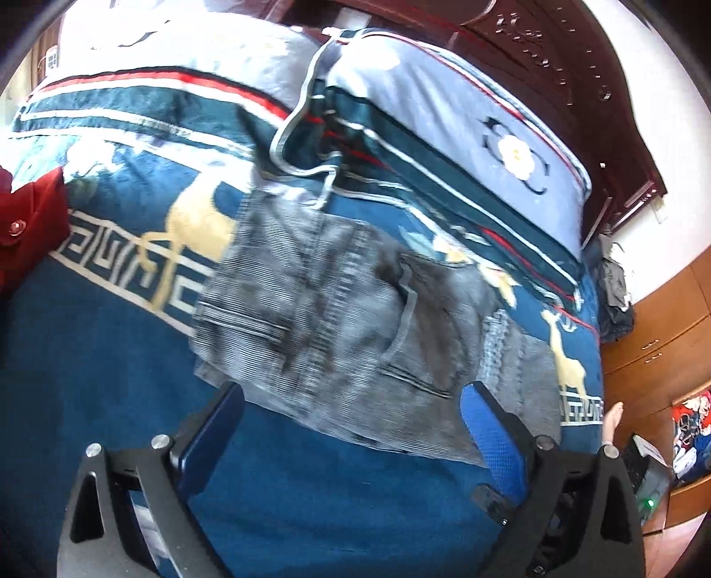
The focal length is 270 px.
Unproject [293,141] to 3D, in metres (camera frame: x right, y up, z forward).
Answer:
(-0.068, 0.193, 0.275)

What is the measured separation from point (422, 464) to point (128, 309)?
285 mm

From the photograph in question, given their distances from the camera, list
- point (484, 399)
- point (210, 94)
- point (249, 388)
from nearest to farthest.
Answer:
point (484, 399) → point (249, 388) → point (210, 94)

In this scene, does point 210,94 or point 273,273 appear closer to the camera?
point 273,273

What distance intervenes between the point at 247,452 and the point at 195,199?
24.6 cm

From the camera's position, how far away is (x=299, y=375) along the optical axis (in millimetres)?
175

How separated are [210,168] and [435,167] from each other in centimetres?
31.7

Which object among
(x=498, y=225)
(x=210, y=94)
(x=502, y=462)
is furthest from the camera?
(x=498, y=225)

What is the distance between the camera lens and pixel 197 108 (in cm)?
22.8

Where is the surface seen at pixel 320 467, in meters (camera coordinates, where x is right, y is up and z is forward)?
(-0.023, -0.123, 0.180)

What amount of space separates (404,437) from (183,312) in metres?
0.20

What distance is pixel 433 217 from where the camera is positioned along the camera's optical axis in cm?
36.4

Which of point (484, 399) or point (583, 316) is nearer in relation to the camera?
point (484, 399)

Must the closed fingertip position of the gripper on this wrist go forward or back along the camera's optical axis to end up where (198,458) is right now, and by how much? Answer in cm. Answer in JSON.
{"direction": "back", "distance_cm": 6.5}

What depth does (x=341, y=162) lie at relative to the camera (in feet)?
1.05

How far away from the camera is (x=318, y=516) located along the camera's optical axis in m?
0.16

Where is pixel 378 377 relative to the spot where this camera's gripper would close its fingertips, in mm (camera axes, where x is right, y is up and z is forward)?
(21, -19, 68)

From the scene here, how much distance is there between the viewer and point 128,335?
0.517 feet

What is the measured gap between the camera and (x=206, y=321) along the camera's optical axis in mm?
166

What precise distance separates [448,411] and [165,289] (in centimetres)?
27.1

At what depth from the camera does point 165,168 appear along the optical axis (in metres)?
0.24

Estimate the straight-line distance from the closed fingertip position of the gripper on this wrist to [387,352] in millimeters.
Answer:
77

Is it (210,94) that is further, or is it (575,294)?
(575,294)

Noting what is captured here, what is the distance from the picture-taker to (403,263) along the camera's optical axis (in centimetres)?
24.1

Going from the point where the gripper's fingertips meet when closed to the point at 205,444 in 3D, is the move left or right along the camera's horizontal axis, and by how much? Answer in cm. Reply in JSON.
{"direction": "left", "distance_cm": 4.7}

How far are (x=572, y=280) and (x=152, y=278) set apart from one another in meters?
0.68

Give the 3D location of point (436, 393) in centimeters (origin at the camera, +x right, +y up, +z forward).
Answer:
(7.7, -7.9, 23.0)
